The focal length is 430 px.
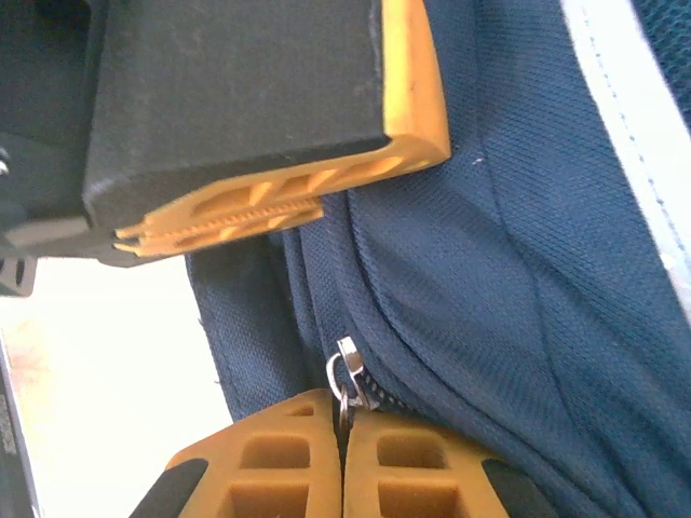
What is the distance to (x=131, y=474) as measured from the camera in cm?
21.7

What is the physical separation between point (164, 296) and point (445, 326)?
19.7cm

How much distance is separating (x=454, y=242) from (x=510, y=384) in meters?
0.02

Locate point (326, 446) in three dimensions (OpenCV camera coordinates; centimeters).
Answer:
(-0.3, 3.0, 6.7)

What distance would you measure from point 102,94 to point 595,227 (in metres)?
0.07

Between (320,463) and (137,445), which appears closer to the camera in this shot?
(320,463)

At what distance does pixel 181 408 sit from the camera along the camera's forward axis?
8.19 inches

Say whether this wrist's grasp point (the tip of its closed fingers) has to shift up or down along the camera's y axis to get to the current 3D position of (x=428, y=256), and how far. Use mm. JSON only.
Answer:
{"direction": "up", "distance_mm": 34}

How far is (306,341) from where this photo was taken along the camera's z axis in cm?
9.6

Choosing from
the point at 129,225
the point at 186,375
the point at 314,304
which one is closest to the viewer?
the point at 129,225

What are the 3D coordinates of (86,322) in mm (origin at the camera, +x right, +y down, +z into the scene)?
(-159, 41, 262)

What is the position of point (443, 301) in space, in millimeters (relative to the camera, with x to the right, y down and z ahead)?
(16, 7, 69)

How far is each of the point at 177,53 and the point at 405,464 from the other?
0.231 ft

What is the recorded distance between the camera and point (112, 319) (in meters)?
0.25

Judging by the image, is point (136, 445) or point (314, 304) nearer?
point (314, 304)

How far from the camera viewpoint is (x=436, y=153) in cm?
6.6

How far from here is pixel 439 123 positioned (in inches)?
2.59

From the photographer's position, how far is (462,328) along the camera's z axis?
0.07 m

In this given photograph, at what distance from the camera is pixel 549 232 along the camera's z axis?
6.4cm

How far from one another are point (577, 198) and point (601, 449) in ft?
0.12

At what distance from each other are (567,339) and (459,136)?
0.119 feet

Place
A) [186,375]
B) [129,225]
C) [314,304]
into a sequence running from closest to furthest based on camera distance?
[129,225], [314,304], [186,375]

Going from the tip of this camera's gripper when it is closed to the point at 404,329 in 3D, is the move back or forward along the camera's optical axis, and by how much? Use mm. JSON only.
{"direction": "back", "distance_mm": 25}

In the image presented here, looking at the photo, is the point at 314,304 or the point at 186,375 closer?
the point at 314,304

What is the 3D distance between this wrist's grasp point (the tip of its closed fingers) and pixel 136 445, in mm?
177

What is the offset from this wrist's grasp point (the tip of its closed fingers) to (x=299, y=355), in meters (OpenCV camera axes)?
(-0.011, -0.011, 0.005)

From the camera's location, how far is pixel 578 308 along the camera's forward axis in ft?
0.20
